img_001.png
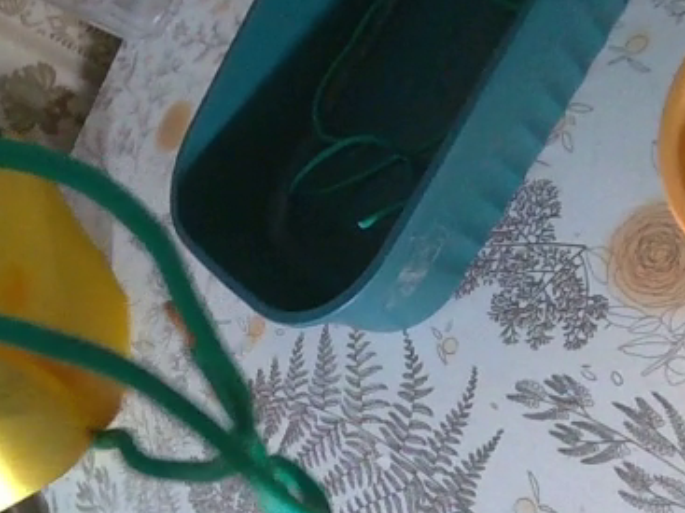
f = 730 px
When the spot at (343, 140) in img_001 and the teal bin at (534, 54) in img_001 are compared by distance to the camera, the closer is the teal bin at (534, 54) in img_001.
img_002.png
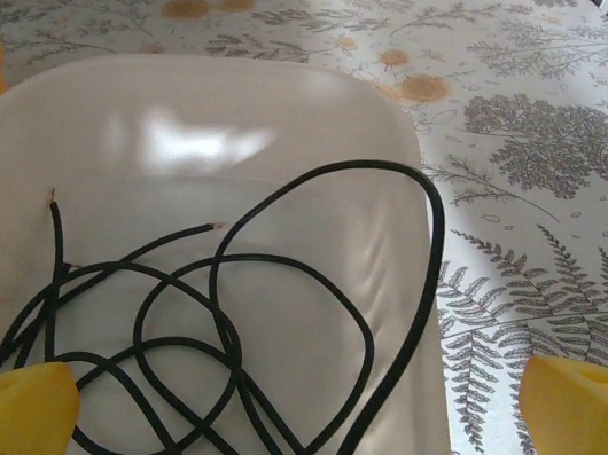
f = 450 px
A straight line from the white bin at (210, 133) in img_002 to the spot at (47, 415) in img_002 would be 15.3 cm long.
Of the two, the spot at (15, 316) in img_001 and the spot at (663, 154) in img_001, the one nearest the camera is the spot at (15, 316) in img_001.
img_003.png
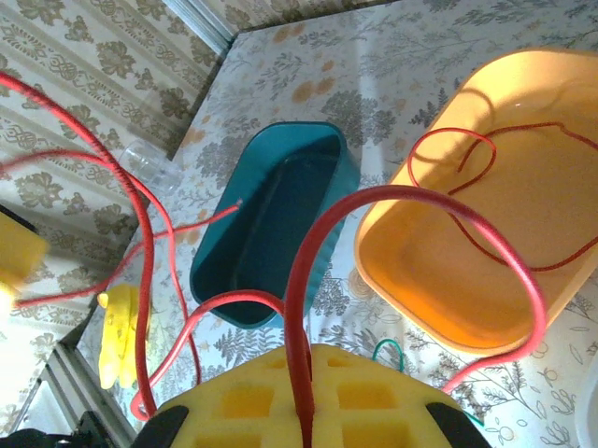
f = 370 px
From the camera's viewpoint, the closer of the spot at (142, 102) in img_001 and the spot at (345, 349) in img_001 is the spot at (345, 349) in img_001.
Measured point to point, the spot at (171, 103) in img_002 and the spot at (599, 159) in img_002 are 23.2 cm apart.
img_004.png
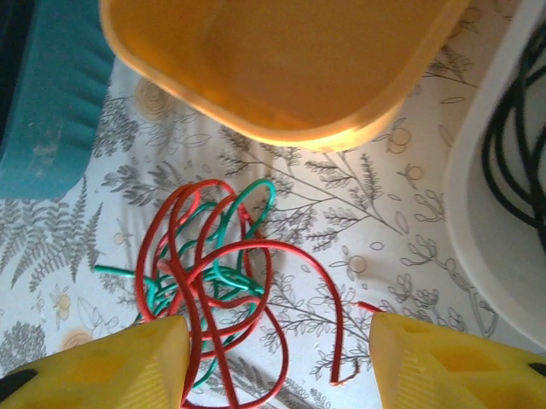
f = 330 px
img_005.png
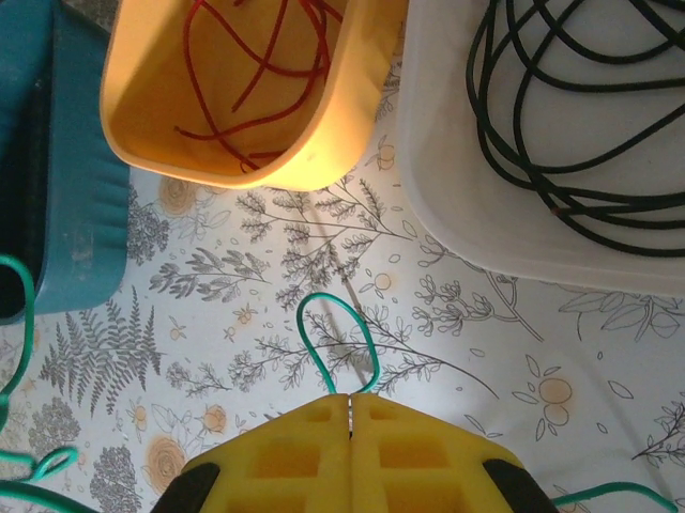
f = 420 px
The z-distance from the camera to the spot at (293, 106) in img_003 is 56.5 cm.
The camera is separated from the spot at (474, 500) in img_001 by 27.7 cm.
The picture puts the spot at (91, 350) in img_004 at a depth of 7.2 cm.
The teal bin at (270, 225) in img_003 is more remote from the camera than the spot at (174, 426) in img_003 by 43.1 cm.
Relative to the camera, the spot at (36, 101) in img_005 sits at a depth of 38.5 cm.
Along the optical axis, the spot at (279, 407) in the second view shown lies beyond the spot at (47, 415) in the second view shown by 7.5 cm.
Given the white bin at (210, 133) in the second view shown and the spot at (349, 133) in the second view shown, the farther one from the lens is the white bin at (210, 133) in the second view shown.
